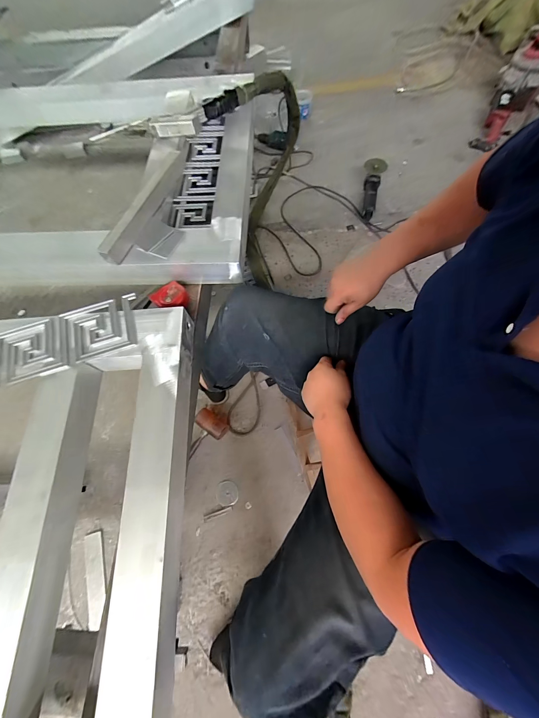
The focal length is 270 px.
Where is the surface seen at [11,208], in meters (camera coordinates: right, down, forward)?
(-1.346, -0.783, 1.417)

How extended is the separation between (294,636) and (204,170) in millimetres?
989

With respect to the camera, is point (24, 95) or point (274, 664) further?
point (24, 95)

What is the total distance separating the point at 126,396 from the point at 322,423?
0.829 meters

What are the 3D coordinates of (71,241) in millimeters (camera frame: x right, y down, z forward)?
(-458, -272, 628)

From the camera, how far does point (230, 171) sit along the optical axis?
2.351 feet

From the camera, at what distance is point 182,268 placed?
1.957ft

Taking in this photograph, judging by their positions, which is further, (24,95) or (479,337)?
(24,95)

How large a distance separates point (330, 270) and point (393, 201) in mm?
547

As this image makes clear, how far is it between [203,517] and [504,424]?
87.1 centimetres

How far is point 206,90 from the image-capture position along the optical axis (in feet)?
2.829

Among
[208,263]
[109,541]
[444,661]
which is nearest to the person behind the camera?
[444,661]

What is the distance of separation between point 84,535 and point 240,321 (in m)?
0.869

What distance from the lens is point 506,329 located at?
21.5 centimetres

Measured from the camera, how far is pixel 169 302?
592 mm

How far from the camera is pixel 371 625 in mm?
351

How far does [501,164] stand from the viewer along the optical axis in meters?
0.361

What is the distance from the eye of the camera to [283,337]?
1.721ft

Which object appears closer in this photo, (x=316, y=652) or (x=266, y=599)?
(x=316, y=652)

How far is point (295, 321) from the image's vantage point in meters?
0.535

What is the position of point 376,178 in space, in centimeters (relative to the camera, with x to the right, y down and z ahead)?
(53.4, -90.5, 136.2)

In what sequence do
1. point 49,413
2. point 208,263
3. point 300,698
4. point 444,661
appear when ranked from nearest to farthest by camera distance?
point 444,661, point 300,698, point 49,413, point 208,263

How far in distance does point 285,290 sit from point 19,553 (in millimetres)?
1073
